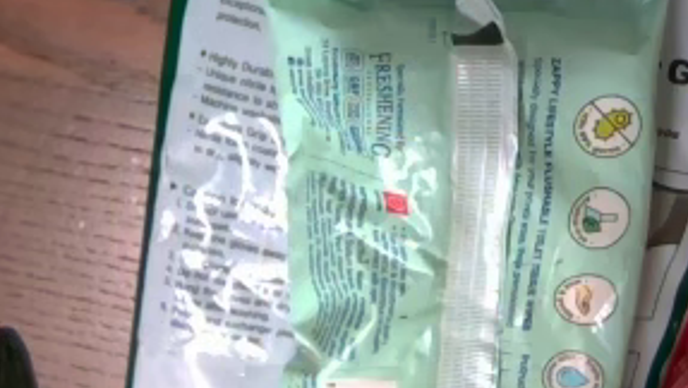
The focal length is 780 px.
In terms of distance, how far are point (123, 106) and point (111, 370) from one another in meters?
0.08

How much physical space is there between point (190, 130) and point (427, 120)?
0.07 metres

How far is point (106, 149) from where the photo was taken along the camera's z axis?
0.20 meters

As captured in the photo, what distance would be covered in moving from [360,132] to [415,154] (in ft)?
0.04

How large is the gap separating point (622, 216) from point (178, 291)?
11.2 centimetres

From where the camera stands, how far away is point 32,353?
0.764ft

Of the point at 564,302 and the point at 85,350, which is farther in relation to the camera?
the point at 85,350

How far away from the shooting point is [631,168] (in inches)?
5.94

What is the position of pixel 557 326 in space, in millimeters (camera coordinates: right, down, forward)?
(45, 27, 163)

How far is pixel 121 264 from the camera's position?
0.22m

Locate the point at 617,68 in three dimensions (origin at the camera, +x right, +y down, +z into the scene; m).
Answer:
(0.052, -0.024, 0.143)

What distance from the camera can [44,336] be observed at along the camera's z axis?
0.754ft

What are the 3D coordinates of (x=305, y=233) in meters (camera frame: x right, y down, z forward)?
(-0.008, 0.008, 0.168)

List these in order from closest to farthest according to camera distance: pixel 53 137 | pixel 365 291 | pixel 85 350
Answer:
pixel 365 291
pixel 53 137
pixel 85 350

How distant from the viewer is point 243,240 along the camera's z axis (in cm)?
19.4

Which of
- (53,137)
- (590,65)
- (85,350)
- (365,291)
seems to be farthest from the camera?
(85,350)

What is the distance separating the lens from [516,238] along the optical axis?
6.09 inches

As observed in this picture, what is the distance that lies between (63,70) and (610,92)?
134 millimetres

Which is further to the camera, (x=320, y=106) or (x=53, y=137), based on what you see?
(x=53, y=137)

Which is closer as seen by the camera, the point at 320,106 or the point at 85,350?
the point at 320,106

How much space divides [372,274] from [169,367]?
7.8cm

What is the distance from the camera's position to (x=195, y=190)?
19.4cm

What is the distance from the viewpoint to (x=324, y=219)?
162 mm
